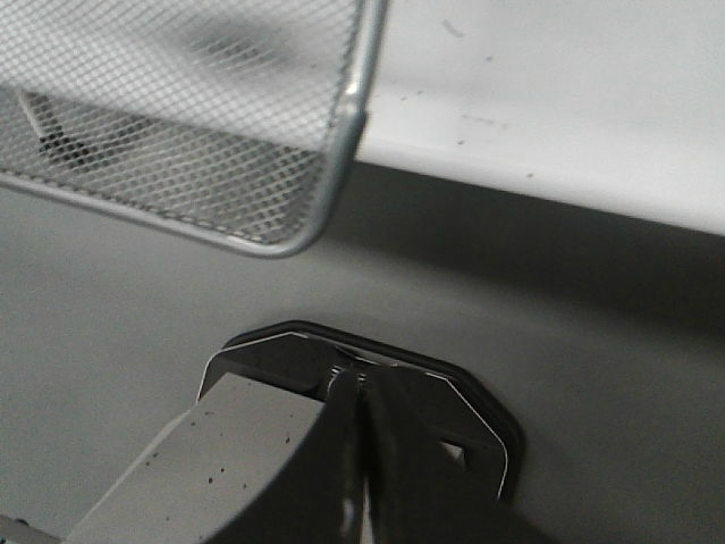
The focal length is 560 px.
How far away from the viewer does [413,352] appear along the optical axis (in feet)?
3.11

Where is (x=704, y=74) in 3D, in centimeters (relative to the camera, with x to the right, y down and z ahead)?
(13.4, -7.7, 22.0)

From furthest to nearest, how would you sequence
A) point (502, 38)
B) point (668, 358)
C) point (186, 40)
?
point (668, 358), point (186, 40), point (502, 38)

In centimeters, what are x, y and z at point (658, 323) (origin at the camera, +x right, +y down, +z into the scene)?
(45.2, 7.8, 86.4)

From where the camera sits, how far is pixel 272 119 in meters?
0.27

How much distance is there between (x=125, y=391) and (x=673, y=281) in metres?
0.96

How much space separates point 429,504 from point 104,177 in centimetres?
19.1

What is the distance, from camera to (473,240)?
0.92 m

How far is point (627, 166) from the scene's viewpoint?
0.742ft

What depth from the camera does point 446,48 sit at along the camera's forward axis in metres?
0.24

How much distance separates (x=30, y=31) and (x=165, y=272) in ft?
2.54

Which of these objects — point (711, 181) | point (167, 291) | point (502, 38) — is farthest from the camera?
point (167, 291)

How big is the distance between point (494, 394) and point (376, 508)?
870 mm

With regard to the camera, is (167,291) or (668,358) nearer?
(668,358)

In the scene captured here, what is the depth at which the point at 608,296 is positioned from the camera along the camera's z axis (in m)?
0.88

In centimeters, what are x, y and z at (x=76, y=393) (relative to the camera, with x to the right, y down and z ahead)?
(-55.4, 23.5, 109.5)

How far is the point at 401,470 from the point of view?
0.08 m

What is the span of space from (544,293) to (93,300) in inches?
32.57

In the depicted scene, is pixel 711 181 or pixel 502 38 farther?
pixel 502 38

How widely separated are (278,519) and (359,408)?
0.102ft

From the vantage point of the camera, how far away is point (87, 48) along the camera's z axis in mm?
294

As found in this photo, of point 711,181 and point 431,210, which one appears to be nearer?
point 711,181

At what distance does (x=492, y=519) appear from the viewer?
0.07 metres
